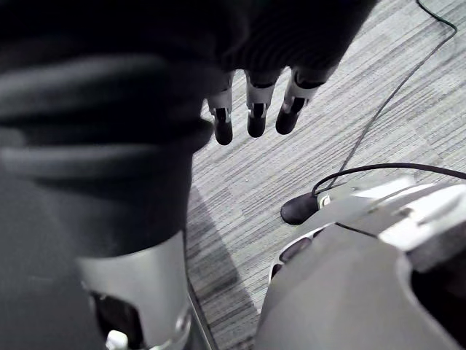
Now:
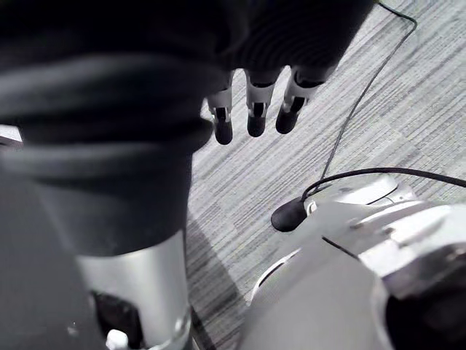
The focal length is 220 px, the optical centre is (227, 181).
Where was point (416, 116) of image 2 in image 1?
[444, 124]
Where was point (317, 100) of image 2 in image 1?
[342, 98]
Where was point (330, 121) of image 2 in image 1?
[355, 119]
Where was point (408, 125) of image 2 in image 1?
[434, 132]
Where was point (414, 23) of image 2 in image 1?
[454, 30]
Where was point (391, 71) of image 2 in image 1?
[423, 76]
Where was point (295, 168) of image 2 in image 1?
[311, 163]
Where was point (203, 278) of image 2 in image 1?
[205, 259]
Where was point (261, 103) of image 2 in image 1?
on the gripper
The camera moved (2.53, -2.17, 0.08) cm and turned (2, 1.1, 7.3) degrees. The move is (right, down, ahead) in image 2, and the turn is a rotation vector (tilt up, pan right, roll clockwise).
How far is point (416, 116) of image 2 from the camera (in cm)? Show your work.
Same point in image 1: (444, 124)
Lens distortion: small
Corrected for the turn = (444, 124) rotated by (-2, -1.1, -7.3) degrees = (425, 107)
Shift in x = 425 - 416 = 9 px, too small to triangulate
Depth: about 53.6 cm
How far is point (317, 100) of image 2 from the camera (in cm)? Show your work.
Same point in image 1: (342, 98)
Lens distortion: small
Corrected for the turn = (342, 98) rotated by (-2, -1.1, -7.3) degrees = (325, 94)
Shift in x = 325 - 317 = 8 px, too small to triangulate
Depth: about 63.7 cm
